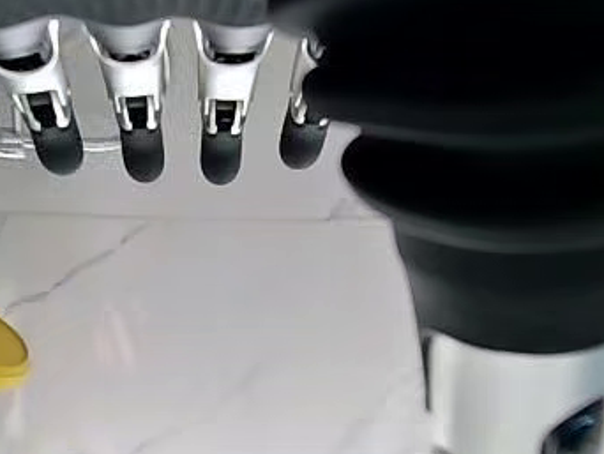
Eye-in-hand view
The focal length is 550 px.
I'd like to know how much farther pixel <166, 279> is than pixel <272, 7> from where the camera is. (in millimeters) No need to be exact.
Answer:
951 millimeters
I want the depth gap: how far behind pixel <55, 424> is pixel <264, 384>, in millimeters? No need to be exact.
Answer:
169 millimeters
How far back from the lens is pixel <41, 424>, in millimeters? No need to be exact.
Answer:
979 millimeters
